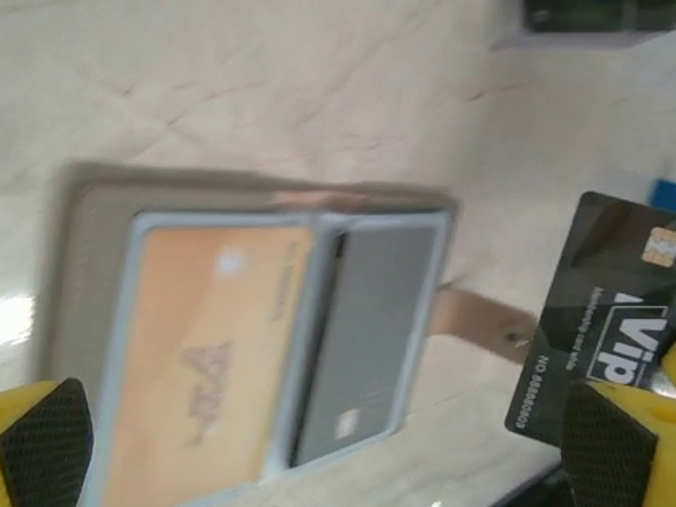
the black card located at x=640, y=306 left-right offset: 10 centimetres right
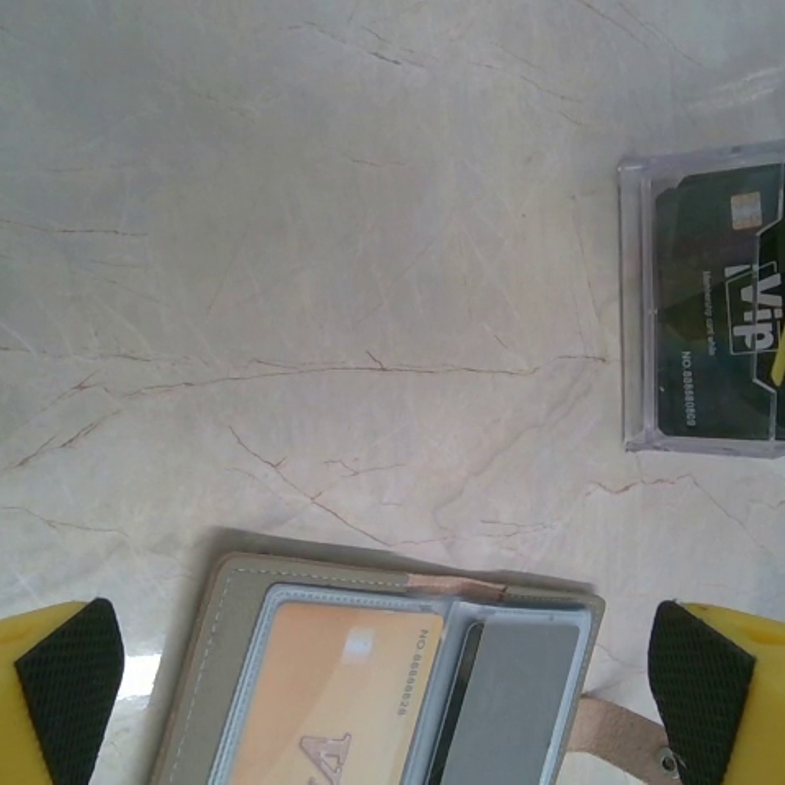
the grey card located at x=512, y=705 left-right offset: 4 centimetres right
